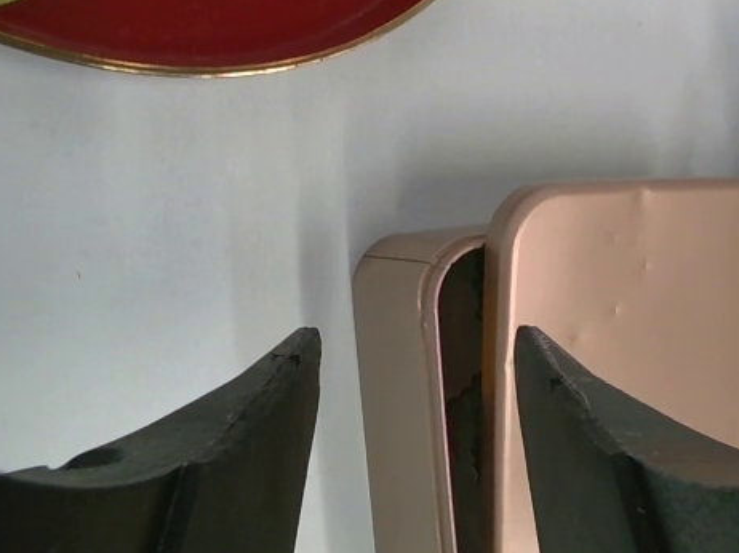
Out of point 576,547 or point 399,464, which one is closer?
point 576,547

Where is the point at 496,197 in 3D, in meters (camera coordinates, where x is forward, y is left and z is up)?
(0.277, -0.057, 0.036)

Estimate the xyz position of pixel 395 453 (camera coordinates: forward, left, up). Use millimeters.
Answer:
(229, -10, -65)

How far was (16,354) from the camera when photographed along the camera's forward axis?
0.202 meters

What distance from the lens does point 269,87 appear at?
0.754ft

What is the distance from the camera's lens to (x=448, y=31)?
26.1cm

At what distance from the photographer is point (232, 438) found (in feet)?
0.284

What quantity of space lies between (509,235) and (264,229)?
0.090 meters

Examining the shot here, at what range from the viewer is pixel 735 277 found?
24.2 cm

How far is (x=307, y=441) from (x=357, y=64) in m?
0.159

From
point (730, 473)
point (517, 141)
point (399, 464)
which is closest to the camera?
point (730, 473)

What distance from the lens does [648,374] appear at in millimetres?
231

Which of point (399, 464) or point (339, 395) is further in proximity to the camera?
point (339, 395)

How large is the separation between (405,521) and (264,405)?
0.149 metres

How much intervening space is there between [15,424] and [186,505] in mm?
162

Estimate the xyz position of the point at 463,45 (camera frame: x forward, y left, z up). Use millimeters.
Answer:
(264, -40, 100)

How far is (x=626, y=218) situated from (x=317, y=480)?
0.154 meters

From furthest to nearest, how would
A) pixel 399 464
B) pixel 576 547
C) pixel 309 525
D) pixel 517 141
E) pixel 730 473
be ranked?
pixel 517 141 > pixel 309 525 > pixel 399 464 > pixel 576 547 > pixel 730 473

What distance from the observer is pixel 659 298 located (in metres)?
0.229

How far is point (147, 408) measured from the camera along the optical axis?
21.9 centimetres

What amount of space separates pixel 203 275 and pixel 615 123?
0.215 meters

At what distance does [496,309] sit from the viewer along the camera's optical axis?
0.659 ft
